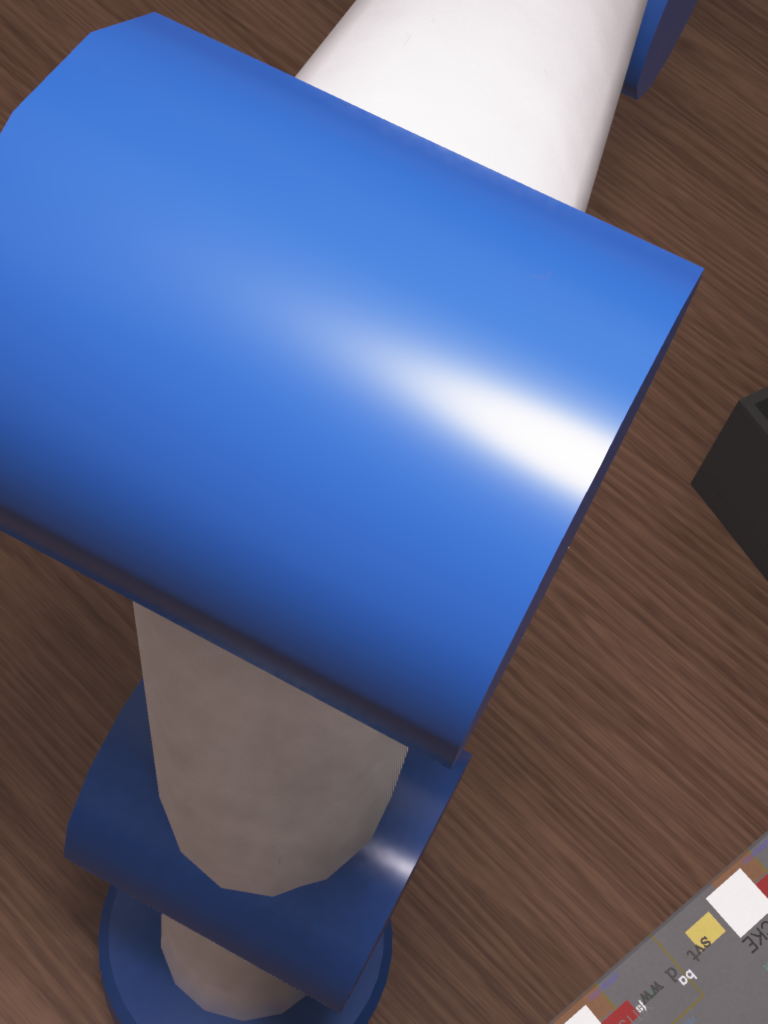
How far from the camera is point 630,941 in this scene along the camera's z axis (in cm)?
63.3

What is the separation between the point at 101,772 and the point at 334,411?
25.5 centimetres

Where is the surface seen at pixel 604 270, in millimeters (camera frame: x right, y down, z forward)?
(31, -34, 207)

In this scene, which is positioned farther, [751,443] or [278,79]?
[751,443]

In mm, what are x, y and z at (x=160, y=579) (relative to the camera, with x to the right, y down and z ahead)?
(-33, 10, 219)

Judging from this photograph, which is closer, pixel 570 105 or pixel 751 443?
pixel 570 105

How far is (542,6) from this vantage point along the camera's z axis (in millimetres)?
314

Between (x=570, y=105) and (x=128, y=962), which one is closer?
(x=570, y=105)

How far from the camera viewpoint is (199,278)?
201 millimetres

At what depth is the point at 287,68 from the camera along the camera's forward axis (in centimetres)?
88.7

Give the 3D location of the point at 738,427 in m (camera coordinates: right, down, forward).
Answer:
(0.172, -0.041, 0.711)

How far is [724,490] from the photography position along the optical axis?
74.1 cm

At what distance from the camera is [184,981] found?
55.0 centimetres

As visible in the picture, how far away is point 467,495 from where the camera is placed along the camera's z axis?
194 millimetres

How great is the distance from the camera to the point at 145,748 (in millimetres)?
424

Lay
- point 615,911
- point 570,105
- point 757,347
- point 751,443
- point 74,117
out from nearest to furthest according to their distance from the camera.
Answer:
point 74,117
point 570,105
point 615,911
point 751,443
point 757,347

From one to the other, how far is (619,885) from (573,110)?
43.0 cm

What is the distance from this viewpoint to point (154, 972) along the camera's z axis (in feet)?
1.855

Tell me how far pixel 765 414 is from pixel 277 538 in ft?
1.841

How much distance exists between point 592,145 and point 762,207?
0.607 m

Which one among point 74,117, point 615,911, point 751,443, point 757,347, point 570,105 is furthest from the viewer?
point 757,347

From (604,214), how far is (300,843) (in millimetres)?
572

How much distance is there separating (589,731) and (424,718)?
48.4 cm
